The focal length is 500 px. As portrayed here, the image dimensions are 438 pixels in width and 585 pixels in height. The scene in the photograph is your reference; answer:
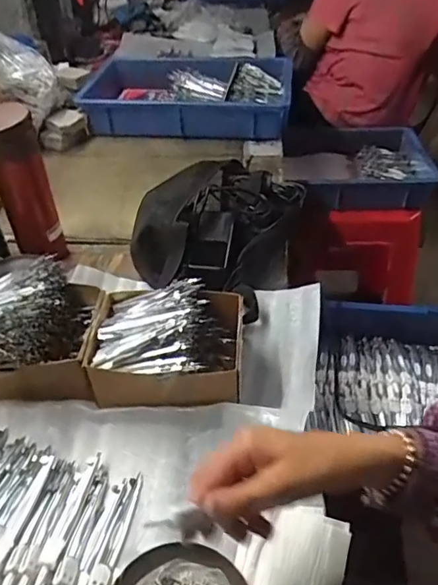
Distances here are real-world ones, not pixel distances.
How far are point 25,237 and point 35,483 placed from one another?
1.220 feet

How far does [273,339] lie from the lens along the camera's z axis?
0.618 meters

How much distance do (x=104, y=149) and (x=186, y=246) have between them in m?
0.457

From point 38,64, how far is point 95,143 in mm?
169

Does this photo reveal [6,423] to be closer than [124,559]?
No

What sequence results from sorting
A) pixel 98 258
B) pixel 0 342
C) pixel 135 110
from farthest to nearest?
pixel 135 110 → pixel 98 258 → pixel 0 342

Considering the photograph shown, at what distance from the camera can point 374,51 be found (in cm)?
127.8

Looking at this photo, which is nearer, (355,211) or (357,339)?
(357,339)

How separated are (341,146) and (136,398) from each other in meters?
0.960

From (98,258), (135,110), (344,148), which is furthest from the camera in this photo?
(344,148)

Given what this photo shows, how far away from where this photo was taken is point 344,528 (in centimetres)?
43.3

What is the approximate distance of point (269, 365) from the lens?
58.7cm

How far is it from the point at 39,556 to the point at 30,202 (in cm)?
45.1

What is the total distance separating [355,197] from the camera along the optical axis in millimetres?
1079

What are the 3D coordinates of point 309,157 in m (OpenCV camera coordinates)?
(0.226, -0.337, 1.273)

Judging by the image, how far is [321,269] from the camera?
4.943ft

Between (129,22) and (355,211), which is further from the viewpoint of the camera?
(129,22)

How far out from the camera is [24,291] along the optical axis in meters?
0.545

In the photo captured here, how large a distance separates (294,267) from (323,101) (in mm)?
477

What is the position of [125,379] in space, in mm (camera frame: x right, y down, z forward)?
(-94, 88, 500)

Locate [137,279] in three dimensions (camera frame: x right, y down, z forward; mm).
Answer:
(-117, -18, 719)

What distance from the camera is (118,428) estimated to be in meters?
0.517

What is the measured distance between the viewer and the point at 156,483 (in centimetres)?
47.6
